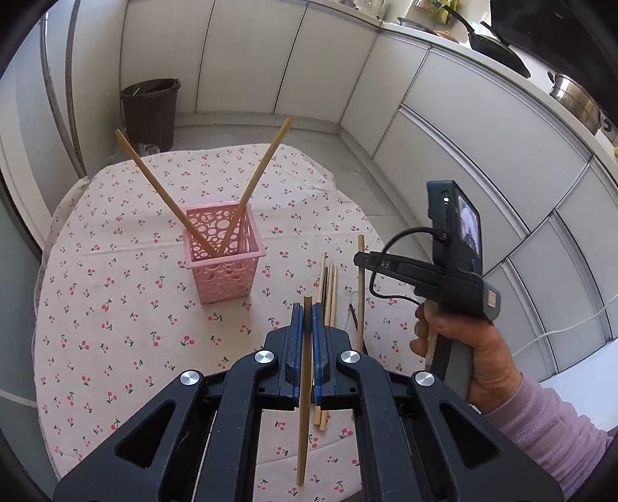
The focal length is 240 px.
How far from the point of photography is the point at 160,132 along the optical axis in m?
0.707

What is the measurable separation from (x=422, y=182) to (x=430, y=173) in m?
0.050

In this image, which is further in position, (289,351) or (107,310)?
(107,310)

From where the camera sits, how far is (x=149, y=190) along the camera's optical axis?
13.43 inches

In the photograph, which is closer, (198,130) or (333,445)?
(333,445)

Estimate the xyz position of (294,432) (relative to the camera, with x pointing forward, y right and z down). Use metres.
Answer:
(0.209, -0.016, 0.200)

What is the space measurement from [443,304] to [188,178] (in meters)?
0.430

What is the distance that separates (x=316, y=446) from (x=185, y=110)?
1281 mm

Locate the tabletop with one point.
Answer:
[96, 309]

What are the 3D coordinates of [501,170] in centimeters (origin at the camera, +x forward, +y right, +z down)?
(51.3, 58.0, -24.7)

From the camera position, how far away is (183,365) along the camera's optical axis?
218 mm

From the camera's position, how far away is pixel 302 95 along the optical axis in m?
1.034

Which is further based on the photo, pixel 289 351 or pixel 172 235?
pixel 172 235

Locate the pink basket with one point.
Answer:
[227,256]

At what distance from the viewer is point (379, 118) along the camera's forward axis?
95.5cm

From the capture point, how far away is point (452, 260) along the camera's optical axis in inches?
6.15

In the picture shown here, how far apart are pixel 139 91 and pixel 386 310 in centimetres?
113.1

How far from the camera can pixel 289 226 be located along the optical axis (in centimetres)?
38.8

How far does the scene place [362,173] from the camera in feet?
3.665
